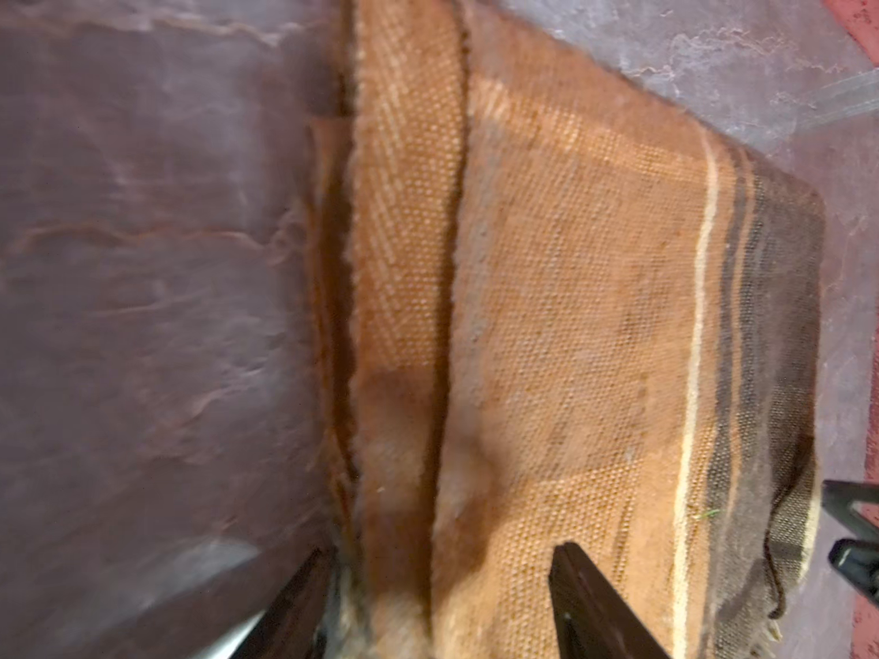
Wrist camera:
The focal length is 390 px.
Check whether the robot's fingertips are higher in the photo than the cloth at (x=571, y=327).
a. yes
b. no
b
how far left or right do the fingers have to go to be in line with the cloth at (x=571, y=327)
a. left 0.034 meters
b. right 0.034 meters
b
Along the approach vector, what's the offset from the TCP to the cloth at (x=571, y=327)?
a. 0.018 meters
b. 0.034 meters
b
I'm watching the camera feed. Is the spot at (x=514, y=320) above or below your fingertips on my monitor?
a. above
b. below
a
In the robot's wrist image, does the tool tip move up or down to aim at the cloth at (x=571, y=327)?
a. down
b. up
b
